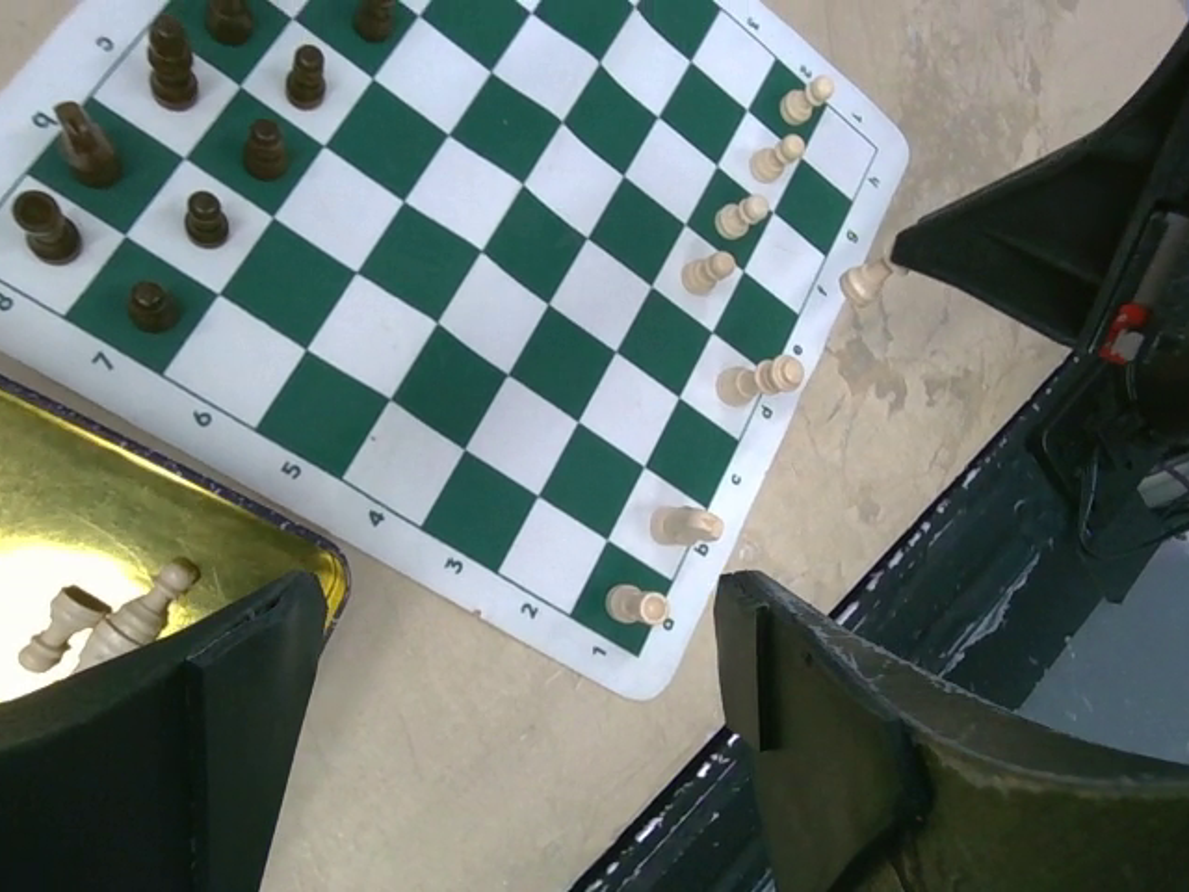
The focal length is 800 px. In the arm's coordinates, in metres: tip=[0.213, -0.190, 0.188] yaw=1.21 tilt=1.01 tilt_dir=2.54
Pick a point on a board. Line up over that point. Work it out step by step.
Board: pixel (441, 357)
Spot straight below the gripper: (385, 574)
Error right in the picture ≈ 0.018 m
Error up in the picture ≈ 0.087 m
Picture right, in the arm's axes = (cos(yaw), sin(yaw)) = (cos(1.21), sin(1.21)) = (0.353, 0.936)
Picture up, in the arm's axes = (-sin(yaw), cos(yaw)) = (-0.936, 0.353)
Move = error right × picture right + error up × picture up = 0.018 × (0.353, 0.936) + 0.087 × (-0.936, 0.353) = (-0.075, 0.048) m
Goal = tip + move = (0.213, -0.190) + (-0.075, 0.048) = (0.138, -0.142) m
Distance to move = √((-0.075)² + 0.048²) = 0.089 m
Lined up before the move (within 0.02 m)? 0.089 ≥ 0.02, so no
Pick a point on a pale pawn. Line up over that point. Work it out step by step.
Pale pawn: pixel (632, 604)
Spot straight below the gripper: (385, 574)
Error right in the picture ≈ 0.099 m
Error up in the picture ≈ -0.012 m
Picture right, in the arm's axes = (cos(yaw), sin(yaw)) = (cos(1.21), sin(1.21)) = (0.353, 0.936)
Picture up, in the arm's axes = (-sin(yaw), cos(yaw)) = (-0.936, 0.353)
Move = error right × picture right + error up × picture up = 0.099 × (0.353, 0.936) + (-0.012) × (-0.936, 0.353) = (0.046, 0.088) m
Goal = tip + move = (0.213, -0.190) + (0.046, 0.088) = (0.259, -0.102) m
Distance to move = √(0.046² + 0.088²) = 0.099 m
Lined up before the move (within 0.02 m)? 0.099 ≥ 0.02, so no
